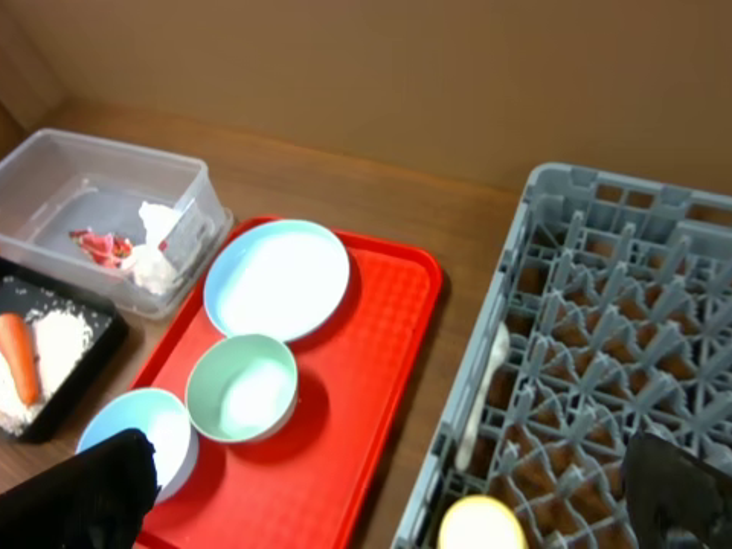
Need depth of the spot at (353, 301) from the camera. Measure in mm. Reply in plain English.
That's 607mm.
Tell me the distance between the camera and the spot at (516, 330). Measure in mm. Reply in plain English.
Roughly 545mm.
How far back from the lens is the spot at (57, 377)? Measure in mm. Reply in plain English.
About 612mm from the camera.
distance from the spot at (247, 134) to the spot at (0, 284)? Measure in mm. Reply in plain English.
roughly 418mm
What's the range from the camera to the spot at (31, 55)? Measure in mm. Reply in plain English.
About 907mm.
